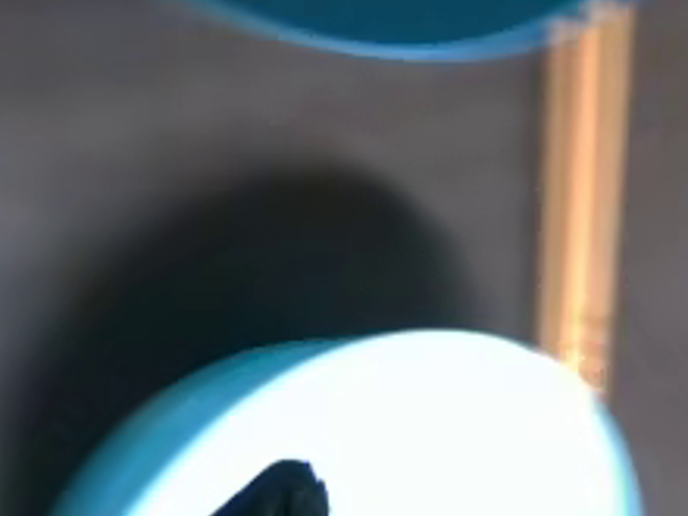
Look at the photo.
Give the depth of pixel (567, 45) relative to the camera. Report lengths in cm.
25.2 cm
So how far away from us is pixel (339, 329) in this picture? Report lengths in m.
0.231 m
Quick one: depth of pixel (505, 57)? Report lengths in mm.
244 mm
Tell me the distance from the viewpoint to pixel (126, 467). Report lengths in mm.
190 mm
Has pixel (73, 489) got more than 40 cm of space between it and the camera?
No
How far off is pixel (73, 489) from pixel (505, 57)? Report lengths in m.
0.132 m
